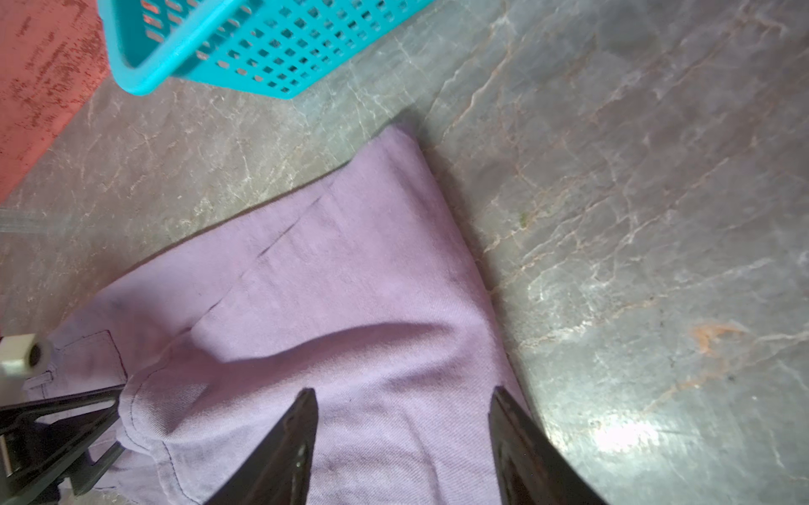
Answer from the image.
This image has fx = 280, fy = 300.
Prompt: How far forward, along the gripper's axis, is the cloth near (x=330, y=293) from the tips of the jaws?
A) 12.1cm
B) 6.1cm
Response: A

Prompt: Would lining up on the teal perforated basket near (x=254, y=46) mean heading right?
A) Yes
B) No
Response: B

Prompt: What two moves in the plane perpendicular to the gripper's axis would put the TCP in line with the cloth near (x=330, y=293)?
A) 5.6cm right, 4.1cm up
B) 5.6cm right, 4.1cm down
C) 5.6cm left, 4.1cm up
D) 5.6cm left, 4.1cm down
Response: D

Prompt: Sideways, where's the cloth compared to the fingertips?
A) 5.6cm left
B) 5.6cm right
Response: A

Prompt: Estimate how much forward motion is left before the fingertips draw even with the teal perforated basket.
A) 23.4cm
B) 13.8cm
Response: B

